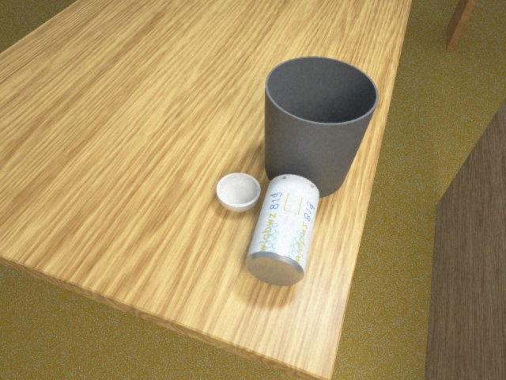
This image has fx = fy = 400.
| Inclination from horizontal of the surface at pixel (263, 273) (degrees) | 90 |
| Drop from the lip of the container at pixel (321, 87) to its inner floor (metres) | 0.14 |
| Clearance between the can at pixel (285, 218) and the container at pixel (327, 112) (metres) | 0.01 |
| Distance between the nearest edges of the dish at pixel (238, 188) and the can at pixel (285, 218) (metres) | 0.01 |
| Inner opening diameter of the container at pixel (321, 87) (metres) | 0.13 |
